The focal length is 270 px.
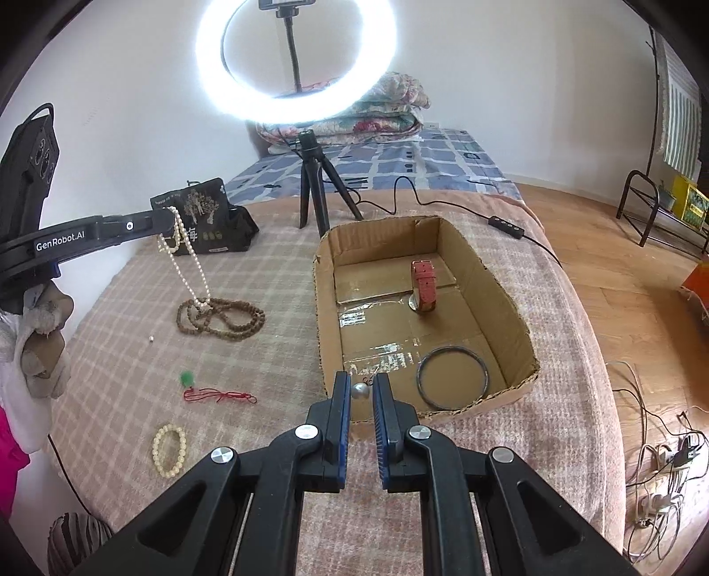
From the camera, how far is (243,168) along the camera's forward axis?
40.07 inches

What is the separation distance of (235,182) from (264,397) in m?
0.931

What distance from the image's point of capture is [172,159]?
2.079ft

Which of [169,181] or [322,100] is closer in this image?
[322,100]

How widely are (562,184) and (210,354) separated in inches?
79.11

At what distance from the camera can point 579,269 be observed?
800 mm

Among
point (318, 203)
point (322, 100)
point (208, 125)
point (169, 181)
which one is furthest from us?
point (208, 125)

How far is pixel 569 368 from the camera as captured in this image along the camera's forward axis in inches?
8.91

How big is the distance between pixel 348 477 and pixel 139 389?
12.07 inches

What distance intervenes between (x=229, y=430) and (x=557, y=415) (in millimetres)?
328

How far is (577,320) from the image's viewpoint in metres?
0.273

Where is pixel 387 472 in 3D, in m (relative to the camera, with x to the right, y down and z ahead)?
(0.009, 0.047, 0.067)

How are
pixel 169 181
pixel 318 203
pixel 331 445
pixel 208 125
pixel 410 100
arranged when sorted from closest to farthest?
pixel 331 445 → pixel 318 203 → pixel 169 181 → pixel 208 125 → pixel 410 100

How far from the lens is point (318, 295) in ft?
0.871

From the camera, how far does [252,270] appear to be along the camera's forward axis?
1.370ft

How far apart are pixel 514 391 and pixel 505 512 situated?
0.150m

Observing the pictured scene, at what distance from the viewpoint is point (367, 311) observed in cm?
32.0

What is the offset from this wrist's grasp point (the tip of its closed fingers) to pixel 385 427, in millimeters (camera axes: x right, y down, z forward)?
(8, 2, -48)

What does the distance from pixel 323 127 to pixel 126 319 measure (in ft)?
3.387

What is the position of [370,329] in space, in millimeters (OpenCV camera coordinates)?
(16, 24, 301)

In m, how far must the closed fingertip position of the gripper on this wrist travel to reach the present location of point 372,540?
0.148

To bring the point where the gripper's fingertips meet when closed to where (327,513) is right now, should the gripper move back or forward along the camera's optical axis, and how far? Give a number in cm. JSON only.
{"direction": "forward", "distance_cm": 4.8}

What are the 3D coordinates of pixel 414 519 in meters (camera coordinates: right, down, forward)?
(0.046, 0.166, 0.163)

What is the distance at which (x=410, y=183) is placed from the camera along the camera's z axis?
0.626 m

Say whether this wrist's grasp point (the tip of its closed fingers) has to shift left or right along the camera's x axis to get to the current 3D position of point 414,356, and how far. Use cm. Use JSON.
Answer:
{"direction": "right", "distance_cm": 5.8}

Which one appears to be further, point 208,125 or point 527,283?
point 208,125

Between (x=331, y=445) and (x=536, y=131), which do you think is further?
(x=536, y=131)
